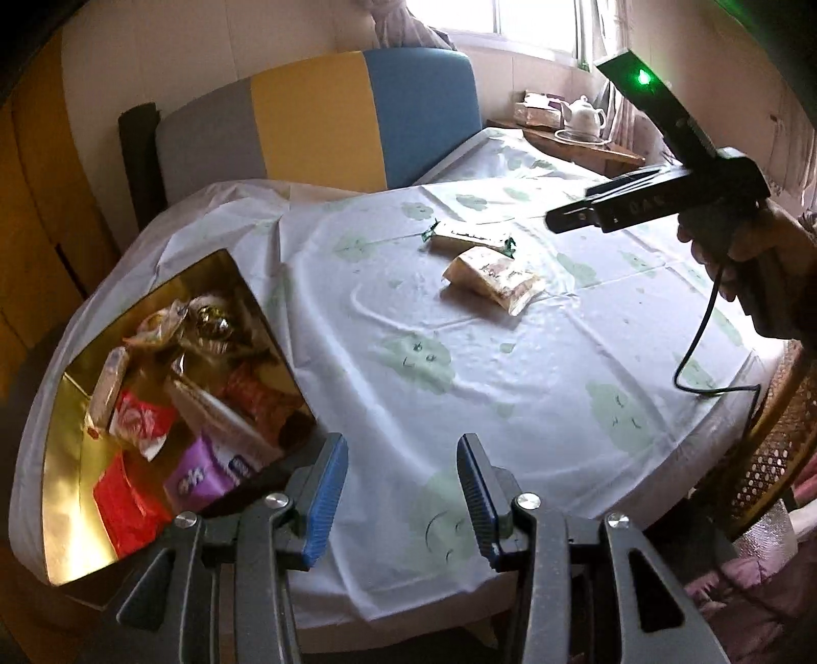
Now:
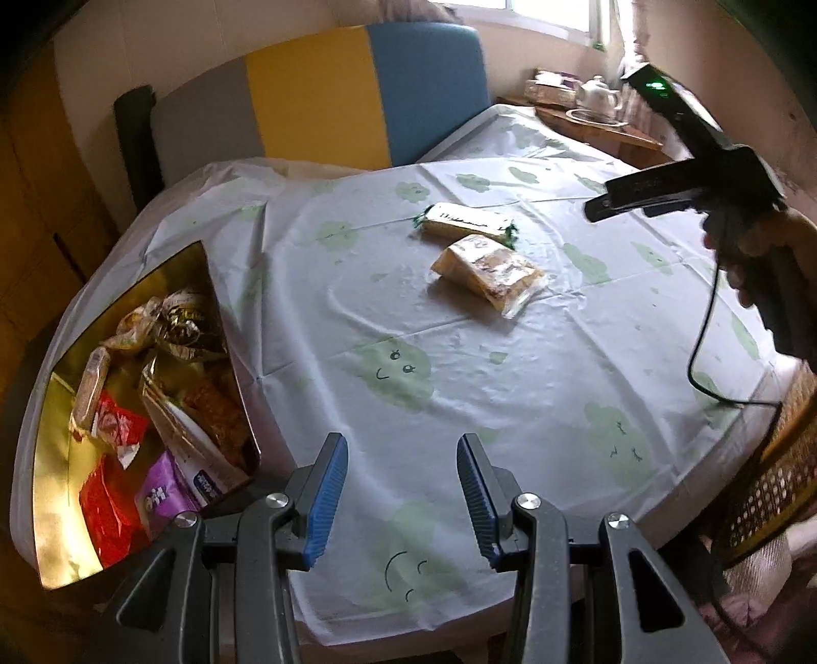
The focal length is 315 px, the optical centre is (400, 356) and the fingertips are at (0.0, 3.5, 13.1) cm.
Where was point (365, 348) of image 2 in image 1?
[390, 342]
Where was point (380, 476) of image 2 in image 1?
[412, 450]
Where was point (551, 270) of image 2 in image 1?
[547, 276]
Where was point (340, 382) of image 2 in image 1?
[371, 370]
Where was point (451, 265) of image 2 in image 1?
[461, 272]
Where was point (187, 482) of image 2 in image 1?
[222, 465]
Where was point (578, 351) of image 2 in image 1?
[576, 341]
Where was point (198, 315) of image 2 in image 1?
[229, 314]
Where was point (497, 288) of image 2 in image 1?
[503, 290]
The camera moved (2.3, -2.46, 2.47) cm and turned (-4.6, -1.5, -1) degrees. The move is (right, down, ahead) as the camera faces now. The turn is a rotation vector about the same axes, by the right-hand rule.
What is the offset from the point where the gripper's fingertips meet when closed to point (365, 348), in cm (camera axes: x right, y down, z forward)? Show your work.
Match in image 1: (390, 342)
Lens distortion: small
Corrected for the turn = (390, 342) rotated by (4.6, 1.5, 1) degrees = (399, 316)
Disparity in x = 399 - 365 = 34 px
Pixels from centre = 399 - 400 = -1 px
Depth = (focal length · move right - pixels from centre · move ahead) / disparity = (315 · 2.3 - (-1) · 2.47) / 34 = (724.5 - (-2.47)) / 34 = 726.97 / 34 = 21.4 cm
Right of the camera = (x - centre x) · depth / focal length = (365 - 400) · 21.4 / 315 = -2.4 cm
Down from the camera = (y - centre y) · depth / focal length = (348 - 356) · 21.4 / 315 = -0.5 cm
Offset = (right, down, depth) - fingertips = (-2.4, -0.5, 21.4) - (0.0, 3.5, 13.1) = (-2.4, -4.0, 8.3) cm
Is that point where the fingertips would close? no
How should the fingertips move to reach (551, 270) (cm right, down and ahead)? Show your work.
Match in image 1: (547, 276)
Lens distortion: large, but it mostly cancels out here
Corrected for the turn = (547, 276) rotated by (4.6, 1.5, 1) degrees = (563, 250)
Disparity in y = 250 - 270 = -20 px
Pixels from centre = 250 - 356 = -106 px
Depth = (focal length · move down - pixels from centre · move ahead) / disparity = (315 · (-2.46) - (-106) · 2.47) / (-20) = (-774.9 - (-261.82)) / (-20) = -513.08 / (-20) = 25.7 cm
Right of the camera ≈ 13.8 cm
Down from the camera ≈ -7.8 cm
Offset = (right, down, depth) - fingertips = (13.8, -7.8, 25.7) - (0.0, 3.5, 13.1) = (13.8, -11.3, 12.6) cm
Is that point where the fingertips would close? no
